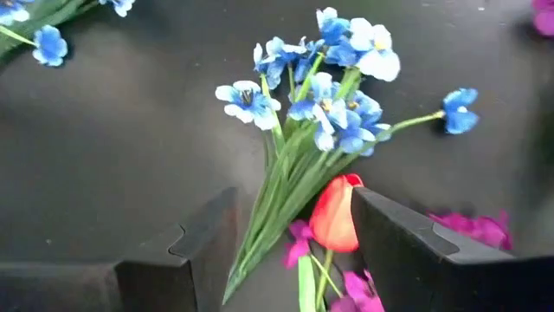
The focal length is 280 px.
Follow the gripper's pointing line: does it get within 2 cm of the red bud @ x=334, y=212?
no

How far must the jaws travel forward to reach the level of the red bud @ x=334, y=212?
About 5.2 cm, forward only.

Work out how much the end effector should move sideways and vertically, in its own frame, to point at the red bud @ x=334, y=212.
Move 2.5 cm to the right and 3.8 cm down.

